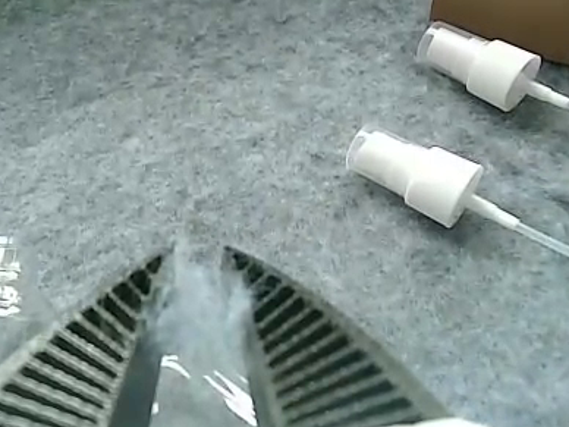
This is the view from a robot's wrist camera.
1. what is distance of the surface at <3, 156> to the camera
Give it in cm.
26 cm.
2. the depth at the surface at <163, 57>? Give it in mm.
297 mm.
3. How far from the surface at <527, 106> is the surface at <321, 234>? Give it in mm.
105 mm.
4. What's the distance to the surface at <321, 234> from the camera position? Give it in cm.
24 cm.
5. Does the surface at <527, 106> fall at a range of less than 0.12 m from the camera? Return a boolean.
False
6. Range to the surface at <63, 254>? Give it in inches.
9 in.
